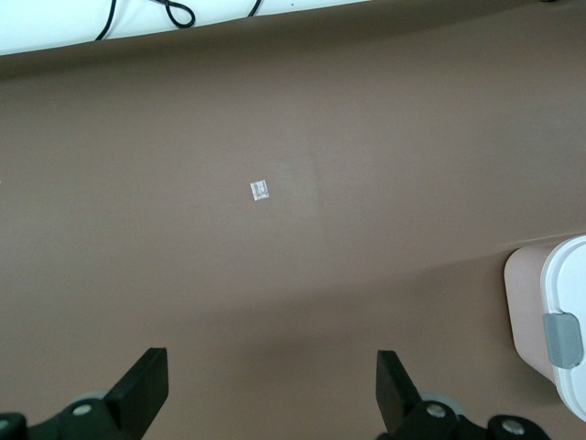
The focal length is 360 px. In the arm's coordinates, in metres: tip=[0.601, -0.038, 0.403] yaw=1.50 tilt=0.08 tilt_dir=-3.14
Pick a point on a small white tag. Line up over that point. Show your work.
Small white tag: pixel (258, 190)
Spot straight below the gripper: (291, 260)
Gap right in the image ≈ -0.049 m
Gap up in the image ≈ 0.112 m
Image right, in the arm's axes = (cos(yaw), sin(yaw)) = (cos(1.50), sin(1.50)) = (0.071, 0.997)
Image up, in the arm's axes = (-sin(yaw), cos(yaw)) = (-0.997, 0.071)
Move = gap right × image right + gap up × image up = -0.049 × (0.071, 0.997) + 0.112 × (-0.997, 0.071) = (-0.115, -0.041) m
New position = tip + move = (0.601, -0.038) + (-0.115, -0.041) = (0.486, -0.079) m
Length of the move = √((-0.115)² + (-0.041)²) = 0.122 m
Already lined up (within 0.02 m)? 0.122 ≥ 0.02, so no
